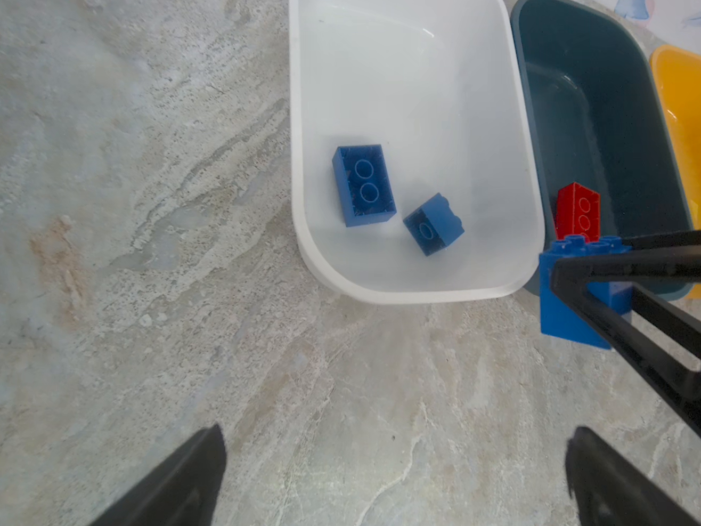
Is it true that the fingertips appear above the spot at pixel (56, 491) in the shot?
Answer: yes
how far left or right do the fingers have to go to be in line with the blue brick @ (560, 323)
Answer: 83 millimetres to the right
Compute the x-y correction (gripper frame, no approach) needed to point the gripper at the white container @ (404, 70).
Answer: 12 millimetres to the right, then 72 millimetres up
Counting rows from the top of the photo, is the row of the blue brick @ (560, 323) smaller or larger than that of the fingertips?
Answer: smaller
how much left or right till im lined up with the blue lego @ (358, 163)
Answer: 22 millimetres to the left
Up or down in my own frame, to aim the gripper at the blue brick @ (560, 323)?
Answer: down
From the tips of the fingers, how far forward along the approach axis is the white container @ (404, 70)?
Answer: 270 millimetres
